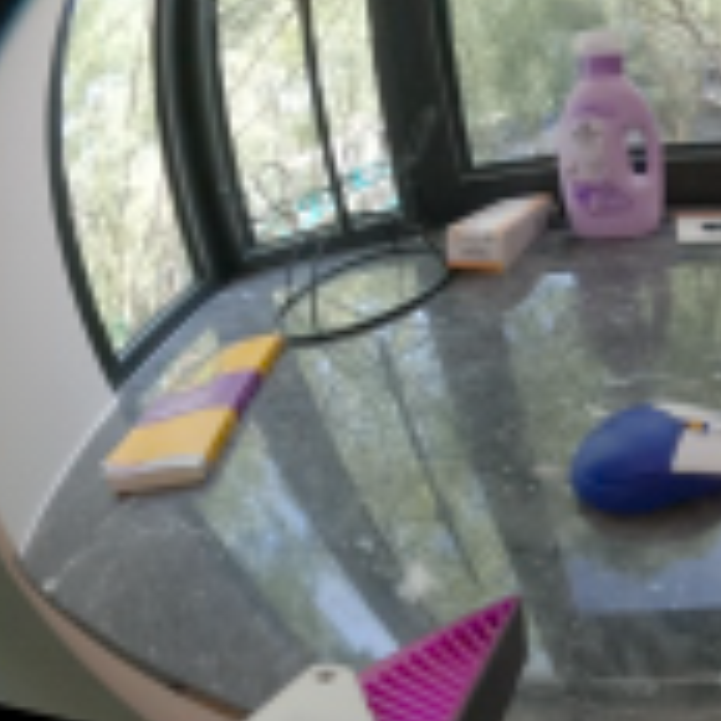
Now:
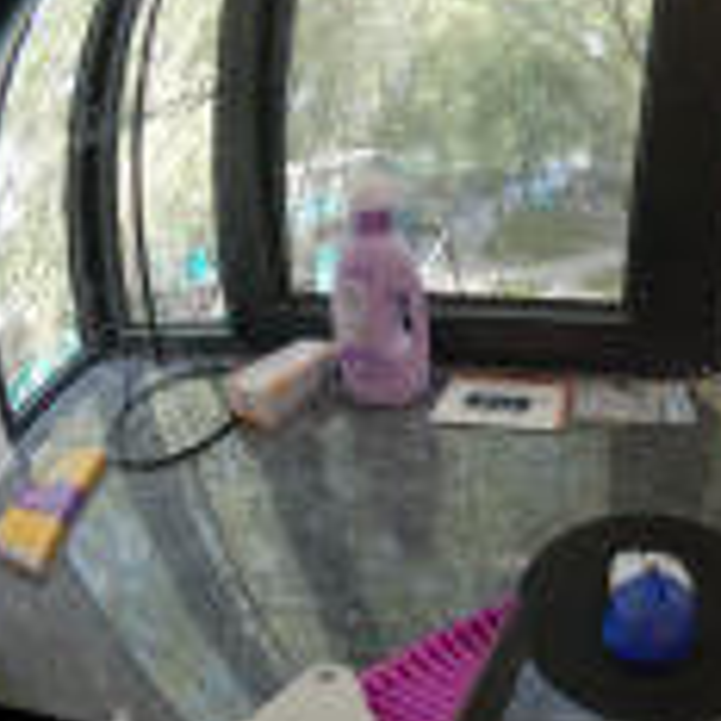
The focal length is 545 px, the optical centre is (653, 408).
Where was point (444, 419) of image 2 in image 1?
[690, 241]
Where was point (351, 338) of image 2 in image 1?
[587, 175]
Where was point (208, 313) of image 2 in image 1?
[370, 206]
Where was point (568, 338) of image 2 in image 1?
out of view
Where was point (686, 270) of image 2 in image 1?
out of view
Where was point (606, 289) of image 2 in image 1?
out of view
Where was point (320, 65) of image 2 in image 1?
out of view
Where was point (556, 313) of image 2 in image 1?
out of view
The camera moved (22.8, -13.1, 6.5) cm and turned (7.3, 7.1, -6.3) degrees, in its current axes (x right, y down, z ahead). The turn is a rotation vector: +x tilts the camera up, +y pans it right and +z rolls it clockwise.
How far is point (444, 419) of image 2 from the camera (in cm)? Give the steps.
In image 1: (690, 241)
Lens distortion: too large to triangulate
Depth by eye ≈ 60.0 cm
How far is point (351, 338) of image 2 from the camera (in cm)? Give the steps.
In image 1: (587, 175)
Lens distortion: too large to triangulate
Depth by eye ≈ 57.5 cm
